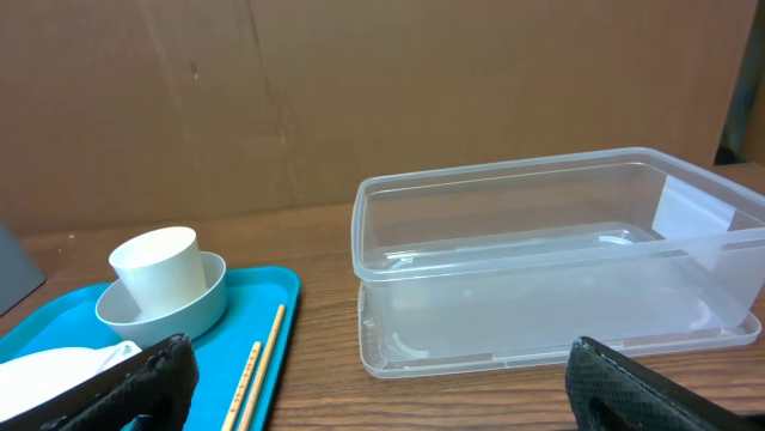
If my eyes are on the wooden chopstick at x=280, y=311 and I'm where the camera is, should I glance right or left to spot the cup at x=155, y=262? Left
Assuming grippers parked at each side edge of the image and the closer one picks things up, will the left gripper pick up the white bowl at x=193, y=319? Yes
Which direction, left or right, must x grow across the image so that the cup at x=155, y=262 gets a smaller x than the wooden chopstick at x=280, y=311? Right
